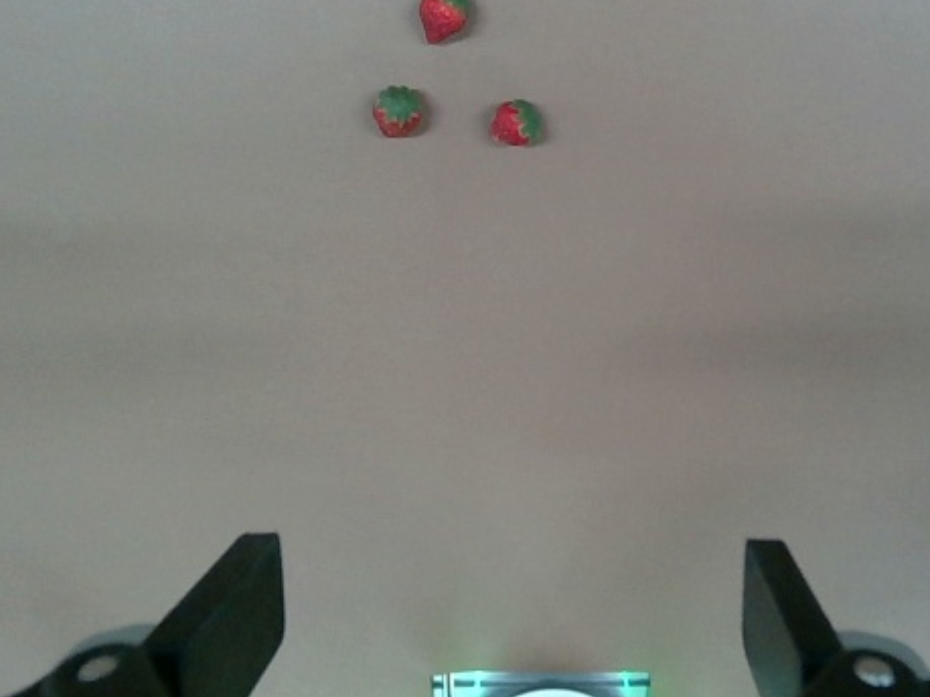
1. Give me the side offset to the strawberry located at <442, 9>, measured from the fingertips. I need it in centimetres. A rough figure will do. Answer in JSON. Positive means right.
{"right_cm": -7}
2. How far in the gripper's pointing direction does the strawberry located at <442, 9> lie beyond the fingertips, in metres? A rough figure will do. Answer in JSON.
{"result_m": 0.37}
